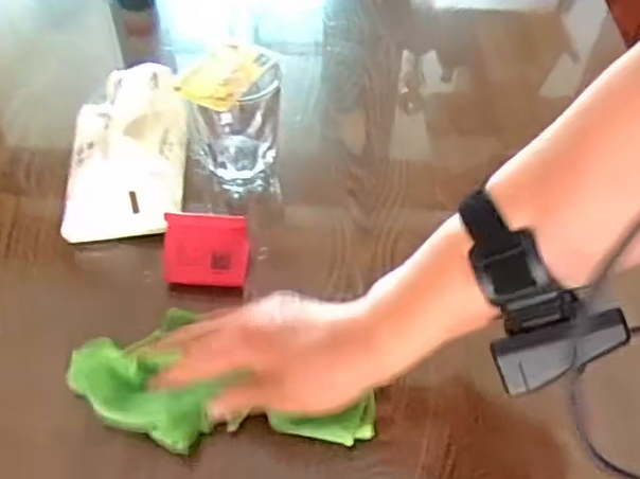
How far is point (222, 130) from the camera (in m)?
0.507
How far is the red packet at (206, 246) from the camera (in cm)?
47.8
